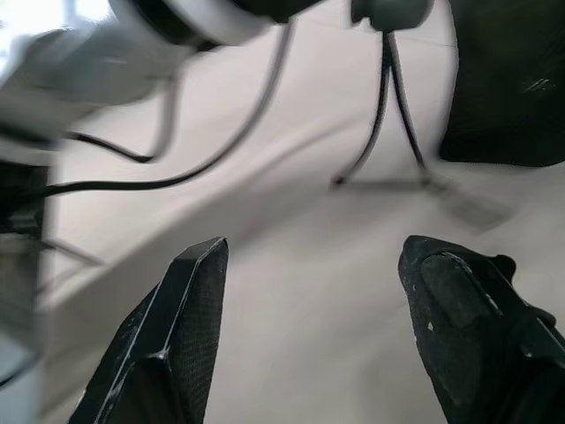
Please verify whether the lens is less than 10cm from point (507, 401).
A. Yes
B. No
A
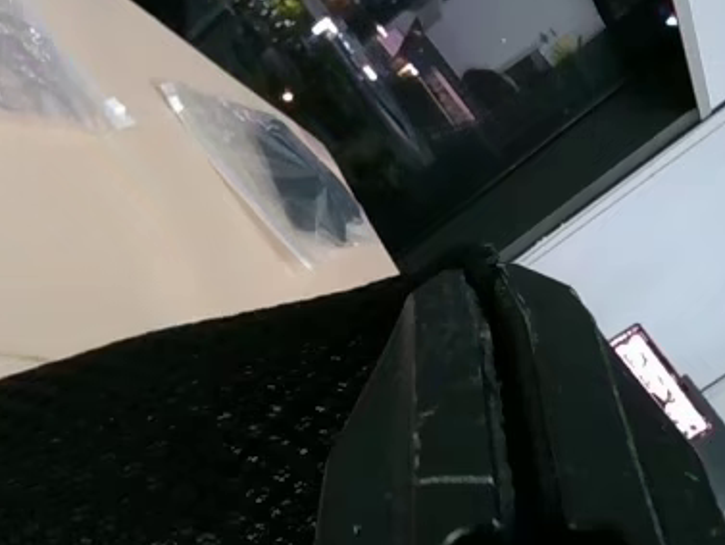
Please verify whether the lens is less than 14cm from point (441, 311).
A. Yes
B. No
A
